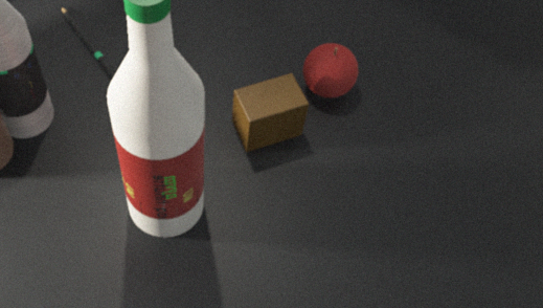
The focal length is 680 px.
So how far away from us is the surface at (323,191) in this picture? (in m) -> 0.705
Compute the depth difference, the surface at (7,48) minus the bottle seen at (157,115). (in m) -> 0.096
Is it the surface at (133,83) or the block seen at (269,112) that's closer to the camera? -> surface at (133,83)
So how far away from us is the surface at (351,17) in this picture? (in m) -> 0.833
please estimate depth for the surface at (278,175)
(in m) -> 0.710
Work out which of the surface at (146,48) and the surface at (134,156) is closer to the camera. -> surface at (146,48)
Let me check the distance from the bottle seen at (157,115) to the block seen at (269,112). (in m) -> 0.202
